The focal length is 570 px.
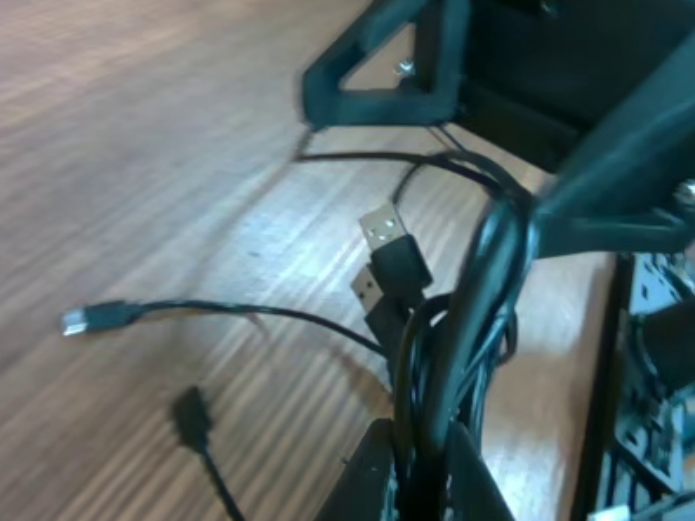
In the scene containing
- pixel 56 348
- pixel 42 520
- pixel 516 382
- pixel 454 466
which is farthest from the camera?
pixel 516 382

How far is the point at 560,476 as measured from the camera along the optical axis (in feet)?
1.091

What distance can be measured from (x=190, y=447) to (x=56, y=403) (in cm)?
5.0

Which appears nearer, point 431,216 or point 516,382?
point 516,382

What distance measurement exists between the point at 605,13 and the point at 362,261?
0.657 feet

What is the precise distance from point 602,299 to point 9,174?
0.407 meters

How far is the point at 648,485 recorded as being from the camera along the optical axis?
1.121 ft

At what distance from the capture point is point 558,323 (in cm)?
40.0

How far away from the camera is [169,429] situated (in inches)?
9.09

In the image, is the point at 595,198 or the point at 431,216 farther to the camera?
the point at 431,216

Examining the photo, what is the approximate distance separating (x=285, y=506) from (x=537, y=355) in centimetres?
20.5

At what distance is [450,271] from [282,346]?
0.136 meters

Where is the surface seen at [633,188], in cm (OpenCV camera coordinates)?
(6.8, -1.7, 12.7)

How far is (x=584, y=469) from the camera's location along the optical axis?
1.127 ft

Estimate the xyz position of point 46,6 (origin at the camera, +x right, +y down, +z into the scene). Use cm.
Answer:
(-14.4, -12.3, 28.8)

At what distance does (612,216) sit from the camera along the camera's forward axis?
13.0 cm

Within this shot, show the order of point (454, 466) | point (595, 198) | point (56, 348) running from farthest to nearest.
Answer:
point (56, 348)
point (595, 198)
point (454, 466)

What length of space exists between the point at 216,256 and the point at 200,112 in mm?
85

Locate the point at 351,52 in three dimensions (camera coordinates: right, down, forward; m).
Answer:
(0.002, -0.058, 0.157)

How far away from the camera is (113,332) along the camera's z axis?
0.776 feet

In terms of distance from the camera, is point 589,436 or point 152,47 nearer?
point 152,47

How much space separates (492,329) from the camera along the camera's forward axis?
9.4 centimetres

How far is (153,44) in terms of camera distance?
31.3 centimetres
